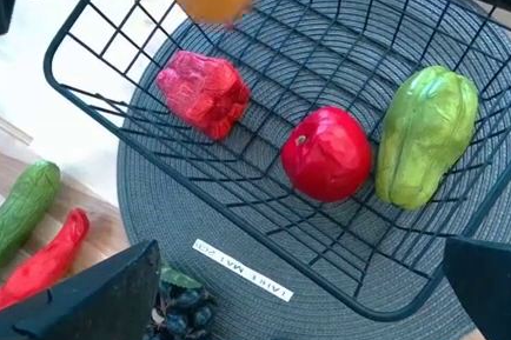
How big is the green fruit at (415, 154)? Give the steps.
True size ≈ 9.9 cm
Opposite edges: (393, 204), (453, 72)
Size in the image = √((453 − 393)² + (204 − 72)²) = 145 px
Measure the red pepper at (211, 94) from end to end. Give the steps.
True size ≈ 7.5 cm
Opposite edges: (168, 65), (241, 114)
Size in the image = √((241 − 168)² + (114 − 65)²) = 88 px
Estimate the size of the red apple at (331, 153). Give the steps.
True size ≈ 6.5 cm
Opposite edges: (297, 188), (360, 125)
Size in the image = √((360 − 297)² + (188 − 125)²) = 89 px
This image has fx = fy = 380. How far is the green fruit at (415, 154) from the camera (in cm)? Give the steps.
Distance = focal length × true size ÷ size in the image = 380 × 9.9 ÷ 145 = 25.9 cm
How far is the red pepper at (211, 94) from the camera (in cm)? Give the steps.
Distance = focal length × true size ÷ size in the image = 380 × 7.5 ÷ 88 = 32.4 cm
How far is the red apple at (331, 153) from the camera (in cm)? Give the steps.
Distance = focal length × true size ÷ size in the image = 380 × 6.5 ÷ 89 = 27.8 cm
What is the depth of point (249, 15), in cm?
37.1
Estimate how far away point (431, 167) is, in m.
0.264
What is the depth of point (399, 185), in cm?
26.6
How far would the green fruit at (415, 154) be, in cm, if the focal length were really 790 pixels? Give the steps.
Distance = focal length × true size ÷ size in the image = 790 × 9.9 ÷ 145 = 53.9 cm
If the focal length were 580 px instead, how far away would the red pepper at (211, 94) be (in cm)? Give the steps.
Distance = focal length × true size ÷ size in the image = 580 × 7.5 ÷ 88 = 49.4 cm
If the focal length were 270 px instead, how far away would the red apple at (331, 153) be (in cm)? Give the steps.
Distance = focal length × true size ÷ size in the image = 270 × 6.5 ÷ 89 = 19.7 cm
